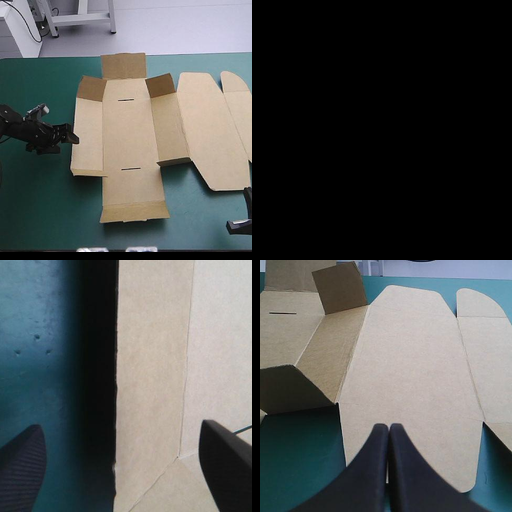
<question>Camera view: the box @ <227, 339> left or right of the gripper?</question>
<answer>Right</answer>
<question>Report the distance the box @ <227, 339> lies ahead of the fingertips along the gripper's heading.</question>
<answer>Approximately 5 inches</answer>
